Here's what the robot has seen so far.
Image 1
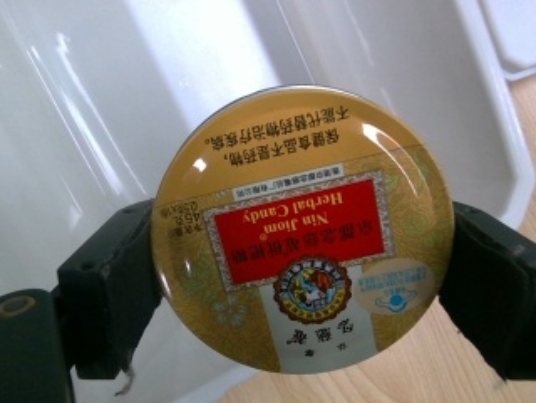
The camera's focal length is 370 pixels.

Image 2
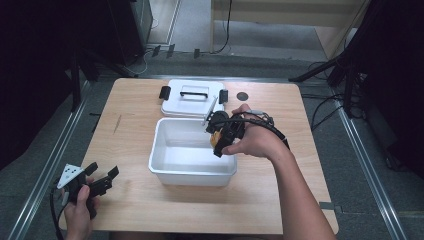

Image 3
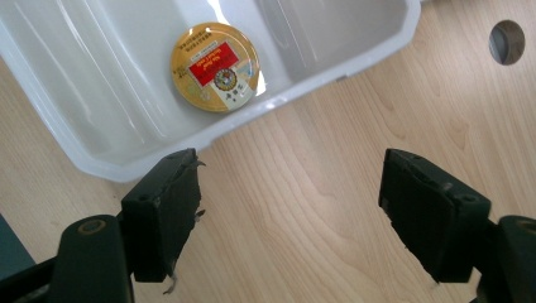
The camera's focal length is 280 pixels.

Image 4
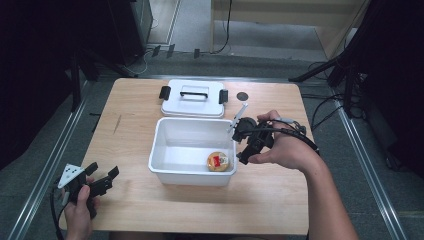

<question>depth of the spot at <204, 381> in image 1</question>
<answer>9.6 inches.</answer>
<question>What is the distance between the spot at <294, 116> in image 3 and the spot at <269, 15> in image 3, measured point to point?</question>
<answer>About 3.7 inches, straight-line.</answer>
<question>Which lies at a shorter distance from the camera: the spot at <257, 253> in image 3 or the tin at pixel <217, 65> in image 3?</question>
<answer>That would be the tin at pixel <217, 65> in image 3.</answer>
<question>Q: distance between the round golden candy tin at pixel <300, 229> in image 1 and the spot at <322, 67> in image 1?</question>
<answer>Best guess: 7.2 inches.</answer>
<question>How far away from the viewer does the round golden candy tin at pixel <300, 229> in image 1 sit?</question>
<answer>It's about 3.0 inches away.</answer>
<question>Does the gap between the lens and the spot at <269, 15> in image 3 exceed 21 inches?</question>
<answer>no</answer>
